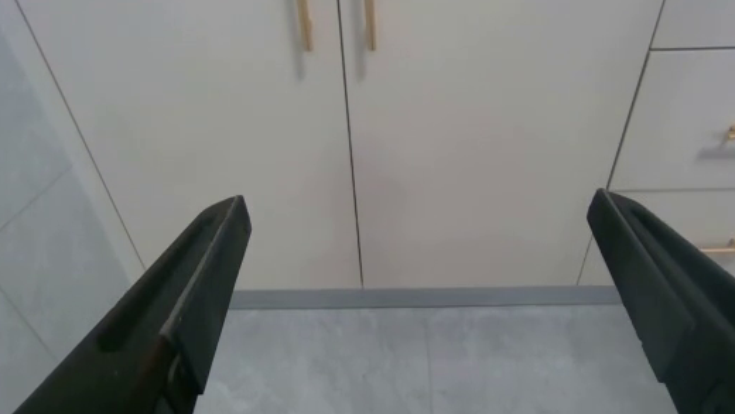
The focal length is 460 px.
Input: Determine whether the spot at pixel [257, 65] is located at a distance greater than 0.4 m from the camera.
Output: yes
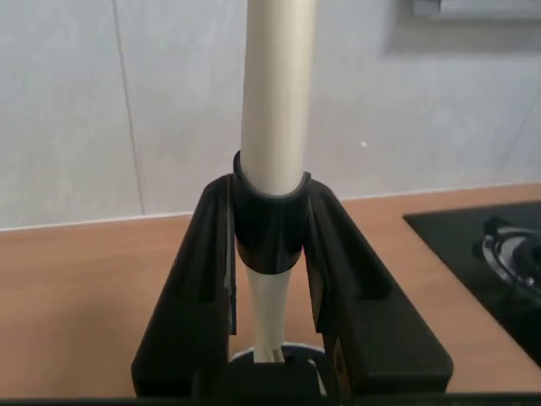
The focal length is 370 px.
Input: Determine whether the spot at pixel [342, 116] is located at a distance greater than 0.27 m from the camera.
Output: yes
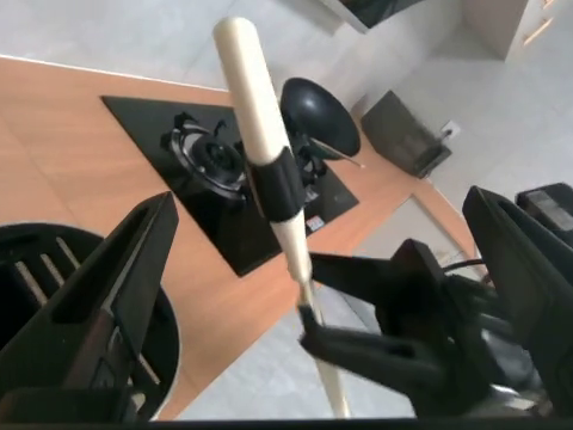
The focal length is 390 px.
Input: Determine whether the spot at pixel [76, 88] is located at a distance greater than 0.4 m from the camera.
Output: yes
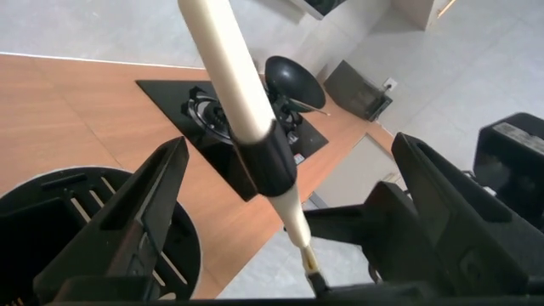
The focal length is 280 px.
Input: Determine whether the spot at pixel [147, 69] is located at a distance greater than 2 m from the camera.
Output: no
